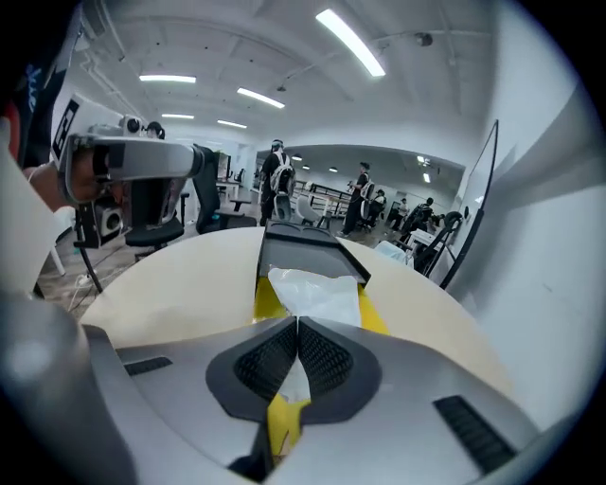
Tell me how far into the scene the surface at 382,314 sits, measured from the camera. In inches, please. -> The surface at 382,314 sits about 11.5in away.
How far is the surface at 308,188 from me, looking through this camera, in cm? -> It's about 407.7cm away.
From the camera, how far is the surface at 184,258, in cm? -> I'd say 30.1cm.
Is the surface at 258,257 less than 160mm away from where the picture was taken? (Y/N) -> N
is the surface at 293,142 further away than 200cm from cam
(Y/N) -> Y
